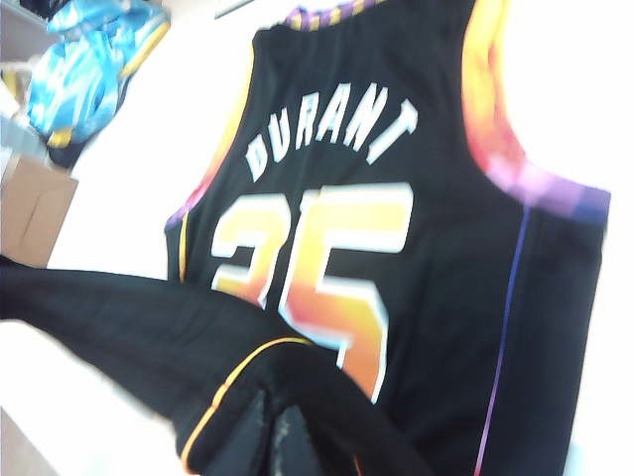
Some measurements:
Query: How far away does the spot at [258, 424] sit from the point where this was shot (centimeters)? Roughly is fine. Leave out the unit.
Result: 9
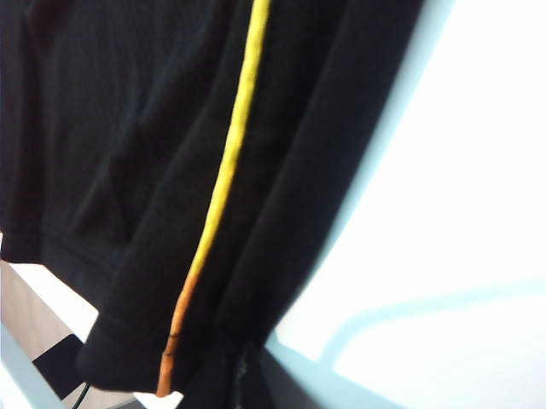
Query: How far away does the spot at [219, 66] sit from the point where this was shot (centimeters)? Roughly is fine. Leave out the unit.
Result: 10
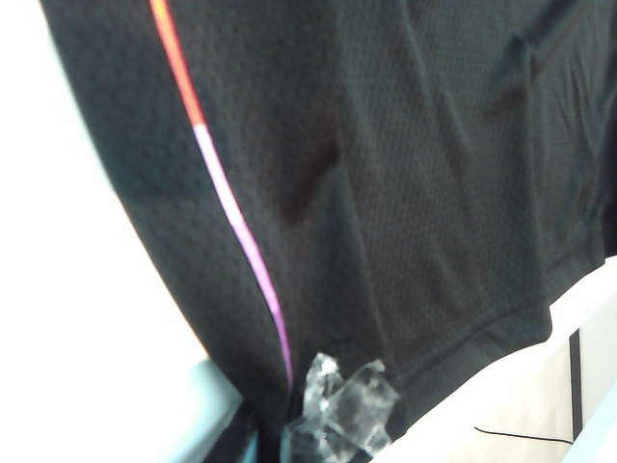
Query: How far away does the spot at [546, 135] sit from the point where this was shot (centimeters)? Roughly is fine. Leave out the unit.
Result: 23
